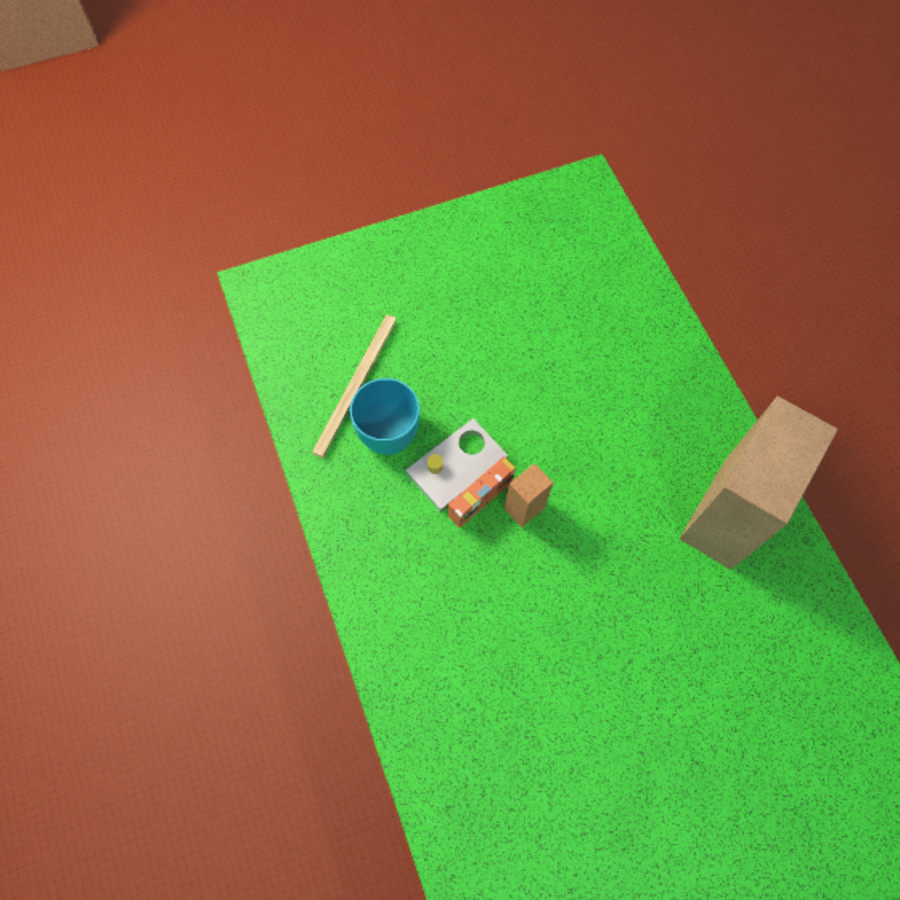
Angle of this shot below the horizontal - 67°
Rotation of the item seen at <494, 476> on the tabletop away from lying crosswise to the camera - 43°
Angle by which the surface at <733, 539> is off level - 90°
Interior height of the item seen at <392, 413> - 6 cm
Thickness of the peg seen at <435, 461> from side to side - 2 cm
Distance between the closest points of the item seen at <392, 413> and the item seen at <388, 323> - 2 cm
